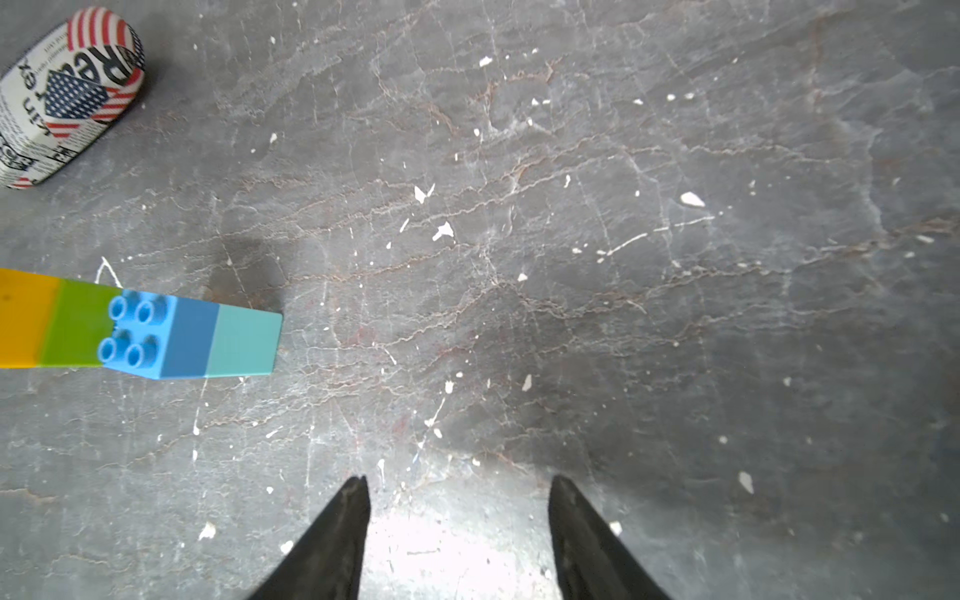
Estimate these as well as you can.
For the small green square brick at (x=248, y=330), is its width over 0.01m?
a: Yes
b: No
a
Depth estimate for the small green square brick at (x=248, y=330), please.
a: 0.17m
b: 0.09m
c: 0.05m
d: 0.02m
a
